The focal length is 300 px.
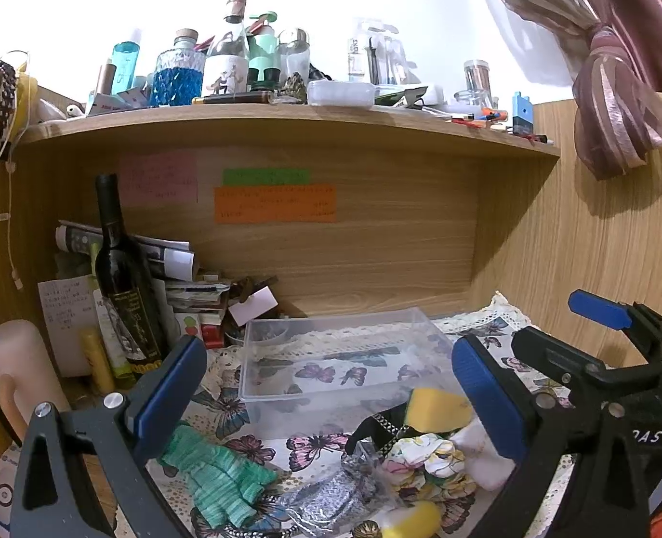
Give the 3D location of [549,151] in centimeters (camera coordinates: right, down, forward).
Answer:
(34.2, -17.7, 33.9)

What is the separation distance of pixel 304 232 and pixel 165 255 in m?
0.24

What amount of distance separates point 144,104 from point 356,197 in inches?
14.67

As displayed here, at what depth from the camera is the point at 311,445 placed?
279mm

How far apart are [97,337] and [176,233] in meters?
0.22

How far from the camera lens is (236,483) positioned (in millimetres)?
196

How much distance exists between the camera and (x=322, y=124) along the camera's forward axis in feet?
0.91

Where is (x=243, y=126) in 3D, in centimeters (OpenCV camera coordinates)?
(-9.4, -15.1, 28.1)

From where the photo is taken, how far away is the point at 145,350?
11.79 inches

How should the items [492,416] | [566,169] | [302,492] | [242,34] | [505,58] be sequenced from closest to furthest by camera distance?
[492,416]
[302,492]
[242,34]
[566,169]
[505,58]

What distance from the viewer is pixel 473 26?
1.534 ft

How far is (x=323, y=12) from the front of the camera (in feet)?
1.34

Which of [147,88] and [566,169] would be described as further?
[566,169]

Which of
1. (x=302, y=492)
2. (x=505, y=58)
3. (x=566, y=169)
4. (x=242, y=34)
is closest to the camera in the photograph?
(x=302, y=492)

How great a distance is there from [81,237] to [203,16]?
0.44 meters

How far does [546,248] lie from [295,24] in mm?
601

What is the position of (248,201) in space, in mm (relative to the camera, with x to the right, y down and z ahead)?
(-136, -111, 468)

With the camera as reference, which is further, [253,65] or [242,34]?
[253,65]

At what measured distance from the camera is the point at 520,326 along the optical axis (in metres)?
0.47

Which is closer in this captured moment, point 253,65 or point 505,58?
point 253,65

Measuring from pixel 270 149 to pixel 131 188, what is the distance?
0.822ft

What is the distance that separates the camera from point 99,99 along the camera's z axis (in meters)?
0.20

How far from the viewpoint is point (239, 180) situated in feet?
1.49
